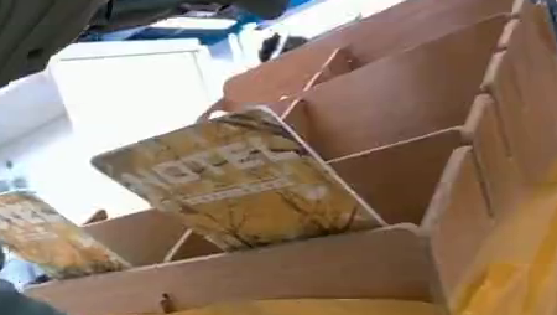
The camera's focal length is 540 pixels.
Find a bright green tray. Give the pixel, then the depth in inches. Not found.
